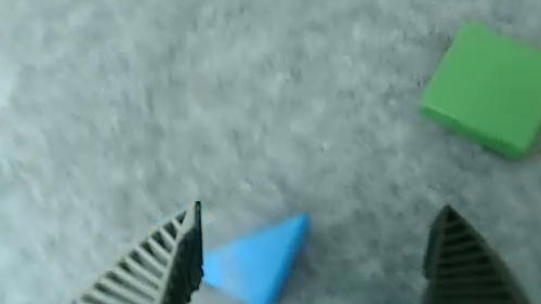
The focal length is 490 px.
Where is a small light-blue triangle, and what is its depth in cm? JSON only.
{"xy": [258, 260], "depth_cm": 13.2}
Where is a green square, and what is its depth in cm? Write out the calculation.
Location: (496, 89)
Edge pixels: (470, 136), (517, 41)
Size in the image = sqrt((517 - 470)^2 + (136 - 41)^2) = 106 px
Physical size: about 3.0 cm
Depth = focal length * physical size / size in the image = 490 * 3.0 / 106 = 13.9 cm
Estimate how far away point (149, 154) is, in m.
0.163
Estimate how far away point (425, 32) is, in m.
0.160
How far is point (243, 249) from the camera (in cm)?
13.4
